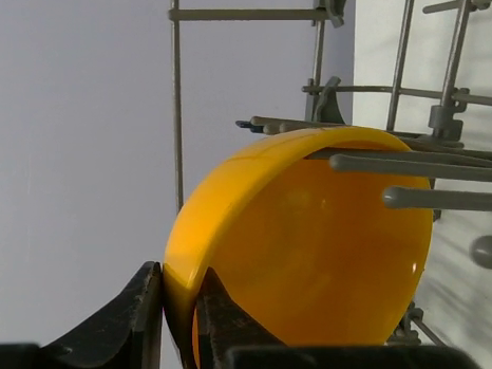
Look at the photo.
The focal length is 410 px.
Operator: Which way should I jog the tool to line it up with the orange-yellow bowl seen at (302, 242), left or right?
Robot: Confirmed: right.
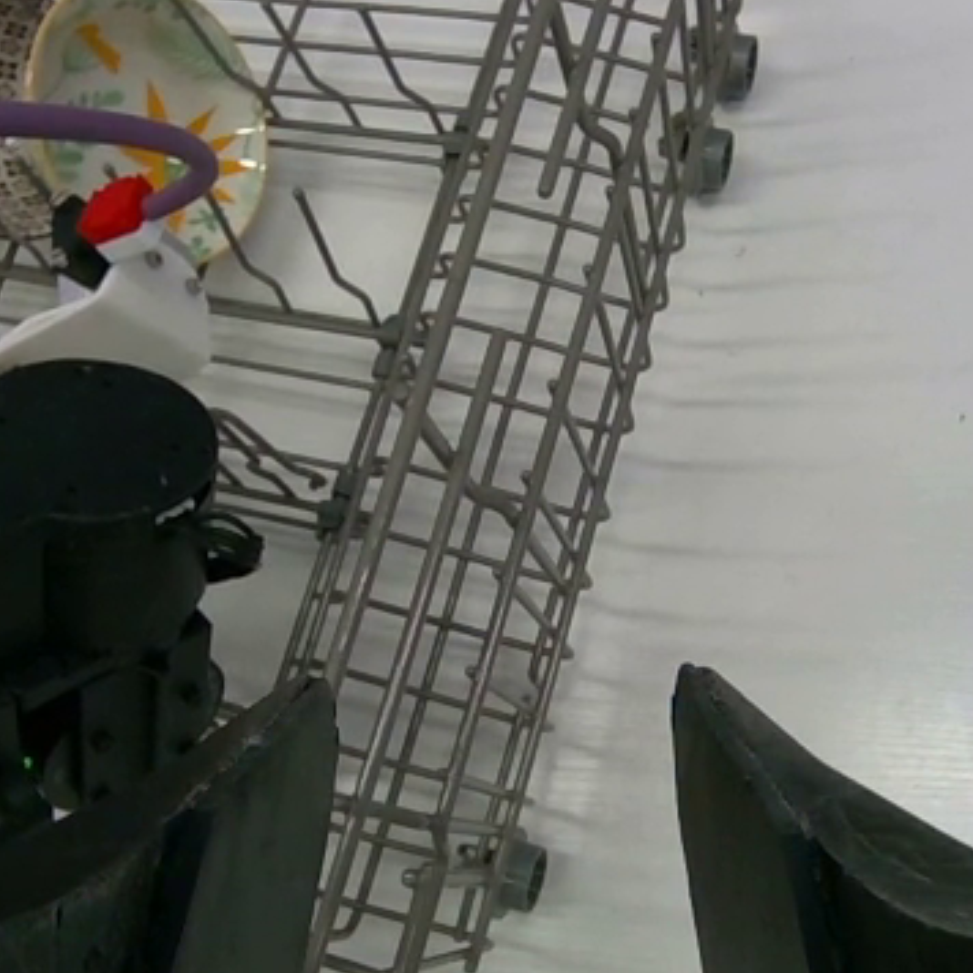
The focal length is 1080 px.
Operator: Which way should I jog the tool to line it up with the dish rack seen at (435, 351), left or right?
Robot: Confirmed: left.
